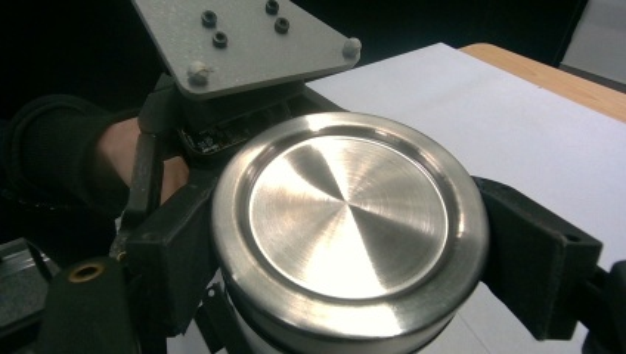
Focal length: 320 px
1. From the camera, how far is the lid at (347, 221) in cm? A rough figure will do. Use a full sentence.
The camera's distance to the lid at (347, 221) comes out to 8 cm.
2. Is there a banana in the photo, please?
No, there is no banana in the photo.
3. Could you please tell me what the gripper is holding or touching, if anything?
A round, shiny metal object
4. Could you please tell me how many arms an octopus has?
An octopus has eight arms.
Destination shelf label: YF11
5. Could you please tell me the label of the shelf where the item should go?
The item should go to the shelf labelled YF11.
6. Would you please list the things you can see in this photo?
I can see a round silver metal object, black gripper fingers, a grey plate with dark bolts, part of a person's hand and dark sleeve, a white sheet, and a light wooden surface.
